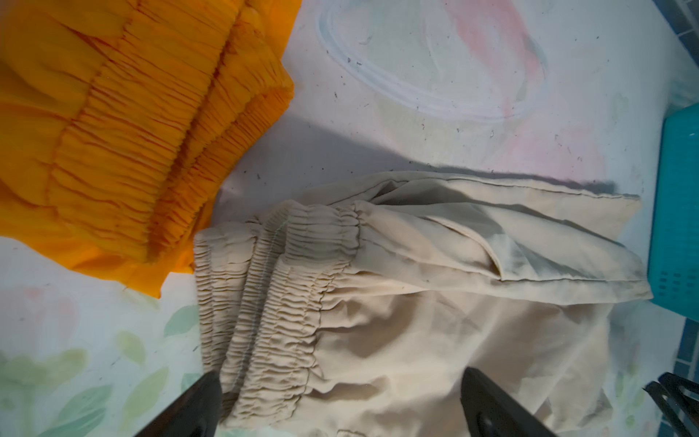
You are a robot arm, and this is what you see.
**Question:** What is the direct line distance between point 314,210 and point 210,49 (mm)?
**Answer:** They're about 97 millimetres apart.

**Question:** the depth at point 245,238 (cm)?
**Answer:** Looks like 15.4 centimetres.

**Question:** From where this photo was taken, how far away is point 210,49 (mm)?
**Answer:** Looks like 131 millimetres.

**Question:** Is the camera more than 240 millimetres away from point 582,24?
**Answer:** Yes

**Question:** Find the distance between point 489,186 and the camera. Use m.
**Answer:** Roughly 0.260 metres from the viewpoint.

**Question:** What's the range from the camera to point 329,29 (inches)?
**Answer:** It's 7.5 inches away.

